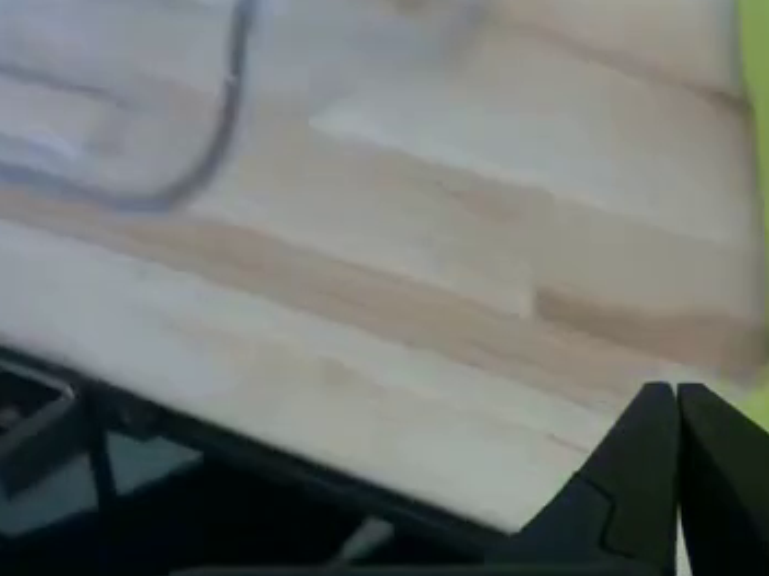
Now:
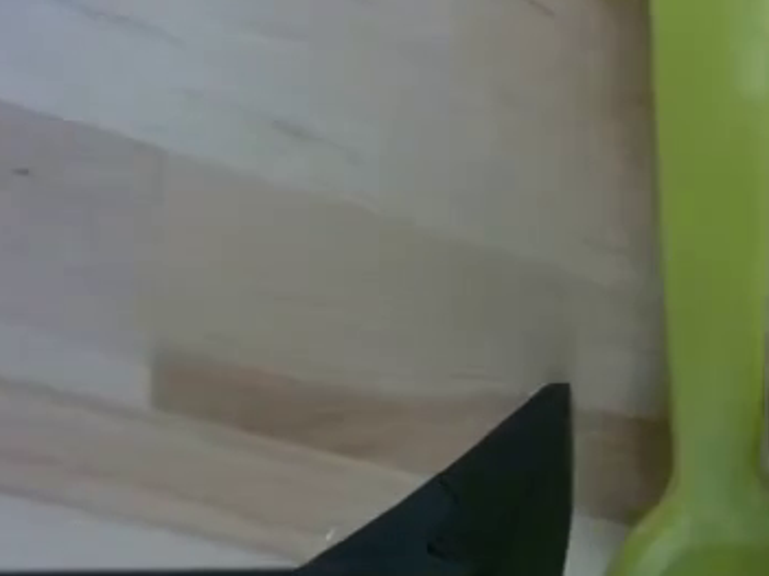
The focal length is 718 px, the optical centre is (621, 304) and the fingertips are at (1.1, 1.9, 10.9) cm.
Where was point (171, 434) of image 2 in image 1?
[543, 333]
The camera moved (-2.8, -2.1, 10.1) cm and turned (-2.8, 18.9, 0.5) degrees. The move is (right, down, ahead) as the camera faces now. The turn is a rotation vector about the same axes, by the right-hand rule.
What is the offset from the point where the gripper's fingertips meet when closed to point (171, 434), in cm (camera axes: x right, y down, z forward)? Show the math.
Same point in image 1: (543, 333)
Lens distortion: small
Corrected for the turn = (543, 333) rotated by (2.8, -18.9, -0.5) degrees = (285, 301)
Parallax in y = 301 - 434 = -133 px
Pixels from centre = 301 - 304 = -3 px
Depth = (focal length * move down - pixels from centre * move ahead) / parallax = (718 * (-2.1) - (-3) * 10.1) / (-133) = (-1507.8 - (-30.3)) / (-133) = -1477.5 / (-133) = 11.1 cm
Right of the camera = (x - centre x) * depth / focal length = (171 - 621) * 11.1 / 718 = -7.0 cm
Down from the camera = (y - centre y) * depth / focal length = (434 - 304) * 11.1 / 718 = 2.0 cm
From the fingertips = (right, down, depth) - fingertips = (-7.0, 2.0, 11.1) - (1.1, 1.9, 10.9) = (-8.1, 0.1, 0.2) cm
Between the fingers? no
